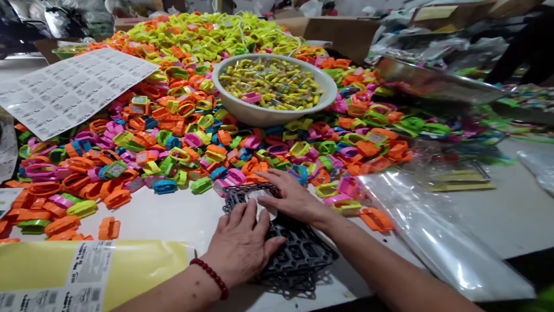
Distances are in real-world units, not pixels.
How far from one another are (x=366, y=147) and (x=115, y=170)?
63.8 cm

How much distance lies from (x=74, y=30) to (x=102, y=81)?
4904mm

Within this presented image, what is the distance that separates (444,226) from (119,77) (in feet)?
2.847

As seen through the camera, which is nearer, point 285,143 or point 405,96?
point 285,143

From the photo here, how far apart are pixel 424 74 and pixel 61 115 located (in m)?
0.995

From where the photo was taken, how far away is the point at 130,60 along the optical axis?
49.7 centimetres

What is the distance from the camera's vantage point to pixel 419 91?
71.6 cm

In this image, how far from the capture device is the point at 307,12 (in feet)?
8.408

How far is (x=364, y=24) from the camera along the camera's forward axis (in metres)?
1.372

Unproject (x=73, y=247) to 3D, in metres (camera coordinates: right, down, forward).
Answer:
(-0.330, 0.209, 0.274)

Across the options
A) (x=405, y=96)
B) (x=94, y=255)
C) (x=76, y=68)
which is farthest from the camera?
(x=405, y=96)

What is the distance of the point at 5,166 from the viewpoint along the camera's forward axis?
0.349 m

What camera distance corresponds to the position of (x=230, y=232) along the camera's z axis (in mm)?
343

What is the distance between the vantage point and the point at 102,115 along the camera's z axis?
45.3 cm

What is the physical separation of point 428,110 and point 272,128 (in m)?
0.477

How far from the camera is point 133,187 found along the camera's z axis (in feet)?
1.419

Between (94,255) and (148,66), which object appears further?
(148,66)

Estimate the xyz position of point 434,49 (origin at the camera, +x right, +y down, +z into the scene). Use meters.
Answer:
(1.733, -1.672, 3.003)

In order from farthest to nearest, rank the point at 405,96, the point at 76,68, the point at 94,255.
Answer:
the point at 405,96
the point at 76,68
the point at 94,255

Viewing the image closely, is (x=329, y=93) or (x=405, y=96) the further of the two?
(x=405, y=96)

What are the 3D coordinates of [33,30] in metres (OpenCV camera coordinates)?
(-4.381, -3.094, 2.318)

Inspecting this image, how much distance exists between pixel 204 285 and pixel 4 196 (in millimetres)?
496

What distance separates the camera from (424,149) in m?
0.633
